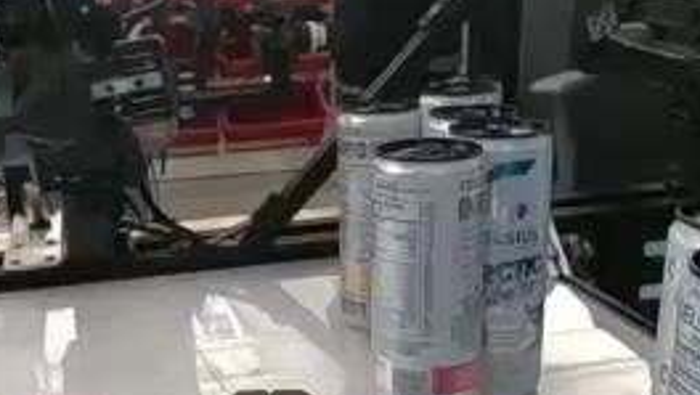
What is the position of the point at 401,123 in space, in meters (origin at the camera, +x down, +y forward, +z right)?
(-0.047, 0.580, 0.030)

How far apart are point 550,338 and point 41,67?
39.4 centimetres

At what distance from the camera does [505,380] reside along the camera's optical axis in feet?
1.716

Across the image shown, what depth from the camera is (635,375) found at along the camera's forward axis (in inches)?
22.04

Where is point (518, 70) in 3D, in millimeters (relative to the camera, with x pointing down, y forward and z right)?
(-108, 793, 140)

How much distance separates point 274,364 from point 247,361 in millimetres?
19

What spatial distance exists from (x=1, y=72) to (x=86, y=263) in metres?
0.236

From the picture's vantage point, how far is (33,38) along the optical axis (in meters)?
0.562

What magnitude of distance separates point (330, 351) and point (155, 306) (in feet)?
0.548

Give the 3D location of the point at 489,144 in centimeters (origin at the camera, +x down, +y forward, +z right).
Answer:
(-2.7, 48.7, 7.2)

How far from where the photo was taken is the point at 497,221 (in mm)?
493

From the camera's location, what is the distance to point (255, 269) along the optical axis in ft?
2.511

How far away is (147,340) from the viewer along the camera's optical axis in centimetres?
61.3

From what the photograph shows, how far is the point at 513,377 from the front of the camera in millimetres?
524

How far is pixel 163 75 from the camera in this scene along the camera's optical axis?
58.7 cm

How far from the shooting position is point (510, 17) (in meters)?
0.783
